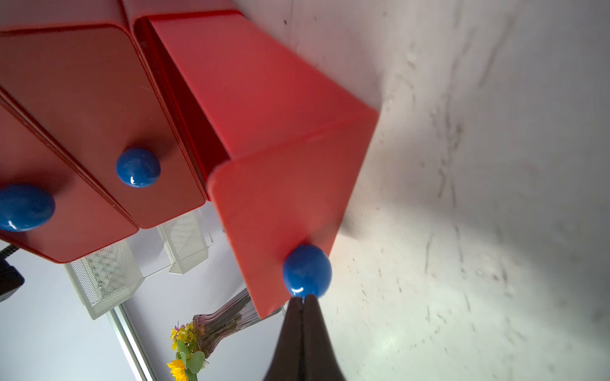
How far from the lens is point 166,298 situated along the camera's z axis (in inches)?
24.04

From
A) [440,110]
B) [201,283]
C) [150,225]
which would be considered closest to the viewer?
[440,110]

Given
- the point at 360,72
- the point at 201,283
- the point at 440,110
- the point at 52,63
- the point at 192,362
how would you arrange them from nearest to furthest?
the point at 440,110 → the point at 360,72 → the point at 52,63 → the point at 192,362 → the point at 201,283

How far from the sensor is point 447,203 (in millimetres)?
74

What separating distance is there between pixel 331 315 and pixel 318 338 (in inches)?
7.53

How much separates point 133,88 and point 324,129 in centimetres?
15.3

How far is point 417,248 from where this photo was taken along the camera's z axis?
0.093 m

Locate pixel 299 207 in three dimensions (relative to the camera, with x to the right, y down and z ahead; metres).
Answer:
(-0.001, 0.009, 0.097)

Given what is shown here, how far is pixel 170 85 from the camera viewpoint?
0.163m

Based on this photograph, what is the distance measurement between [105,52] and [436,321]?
22.8 cm

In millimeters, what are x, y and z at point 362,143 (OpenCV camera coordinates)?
(26, -17, 93)

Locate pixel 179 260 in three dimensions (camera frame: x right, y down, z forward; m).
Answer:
(-0.279, 0.158, 0.490)

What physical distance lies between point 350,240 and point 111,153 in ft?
0.643

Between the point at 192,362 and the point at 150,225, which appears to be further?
the point at 192,362

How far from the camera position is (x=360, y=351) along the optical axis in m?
0.198

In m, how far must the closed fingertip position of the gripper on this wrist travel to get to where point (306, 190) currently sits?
0.049

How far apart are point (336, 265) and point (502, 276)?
0.399ft

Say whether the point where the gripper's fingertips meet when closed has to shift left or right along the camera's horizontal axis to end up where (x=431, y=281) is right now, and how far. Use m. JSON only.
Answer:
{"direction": "right", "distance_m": 0.056}

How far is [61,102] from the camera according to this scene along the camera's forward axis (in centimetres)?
13.5

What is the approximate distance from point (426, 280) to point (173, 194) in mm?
236

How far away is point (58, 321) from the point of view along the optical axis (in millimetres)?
525

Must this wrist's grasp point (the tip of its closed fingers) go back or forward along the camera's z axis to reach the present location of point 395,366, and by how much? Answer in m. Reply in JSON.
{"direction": "forward", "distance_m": 0.053}

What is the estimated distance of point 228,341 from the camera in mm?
681

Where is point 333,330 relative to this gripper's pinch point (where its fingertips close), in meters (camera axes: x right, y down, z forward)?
(0.037, 0.106, 0.155)

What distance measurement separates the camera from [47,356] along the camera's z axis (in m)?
0.516

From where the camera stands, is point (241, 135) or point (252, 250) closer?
point (241, 135)

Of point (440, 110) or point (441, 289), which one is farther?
point (441, 289)
